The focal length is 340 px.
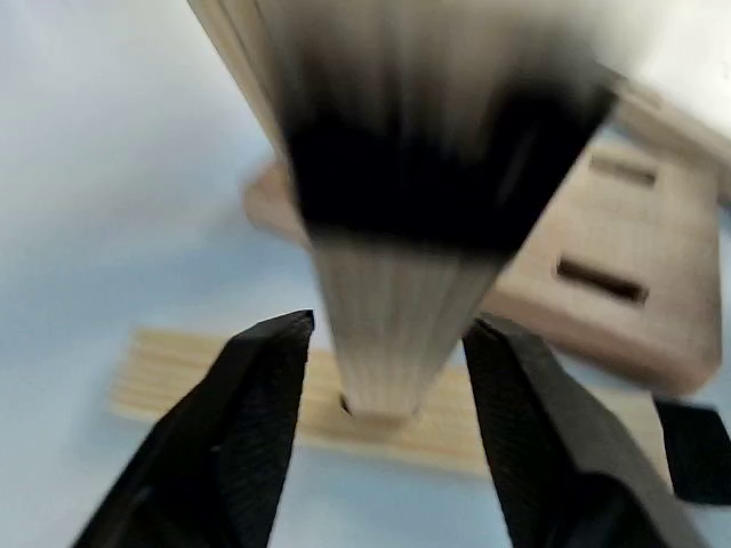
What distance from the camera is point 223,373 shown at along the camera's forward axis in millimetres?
65

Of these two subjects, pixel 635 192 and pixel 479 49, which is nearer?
pixel 479 49

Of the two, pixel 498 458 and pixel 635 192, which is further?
pixel 635 192

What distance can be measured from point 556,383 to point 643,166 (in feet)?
0.705

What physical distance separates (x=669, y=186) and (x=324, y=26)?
9.24 inches

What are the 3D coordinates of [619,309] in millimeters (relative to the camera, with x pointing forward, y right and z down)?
(152, 105, 6)

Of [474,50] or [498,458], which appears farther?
[498,458]

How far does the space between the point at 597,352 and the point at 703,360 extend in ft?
0.121

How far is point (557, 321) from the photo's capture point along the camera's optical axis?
0.154 meters

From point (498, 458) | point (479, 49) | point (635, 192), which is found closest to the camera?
point (479, 49)

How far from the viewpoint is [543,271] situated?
164mm

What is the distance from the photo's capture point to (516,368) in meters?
0.065

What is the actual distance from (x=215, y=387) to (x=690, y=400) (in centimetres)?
18.5

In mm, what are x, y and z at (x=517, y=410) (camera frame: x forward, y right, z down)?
(64, 26, 21)

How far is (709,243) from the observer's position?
0.174 meters

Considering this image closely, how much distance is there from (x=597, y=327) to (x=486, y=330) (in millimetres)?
101

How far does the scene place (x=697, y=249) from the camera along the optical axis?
0.562 feet

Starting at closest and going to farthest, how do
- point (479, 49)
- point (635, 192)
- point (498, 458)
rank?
point (479, 49), point (498, 458), point (635, 192)

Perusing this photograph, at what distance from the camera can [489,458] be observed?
7.8cm

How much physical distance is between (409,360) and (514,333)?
0.095 feet

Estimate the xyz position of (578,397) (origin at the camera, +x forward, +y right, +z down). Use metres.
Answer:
(0.060, 0.034, 0.017)

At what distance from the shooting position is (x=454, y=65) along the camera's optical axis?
0.147 ft

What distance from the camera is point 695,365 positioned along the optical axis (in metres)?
0.137
